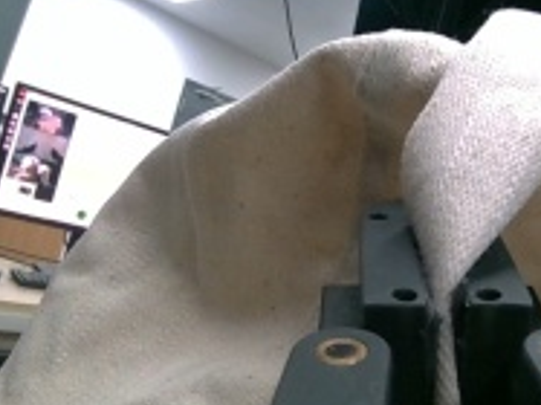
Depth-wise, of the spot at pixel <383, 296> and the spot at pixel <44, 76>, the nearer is the spot at pixel <383, 296>.
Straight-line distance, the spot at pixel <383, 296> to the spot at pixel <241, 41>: 538 cm.
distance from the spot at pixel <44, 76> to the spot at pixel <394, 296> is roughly 473 cm
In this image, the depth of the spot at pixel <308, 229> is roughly 14 cm.
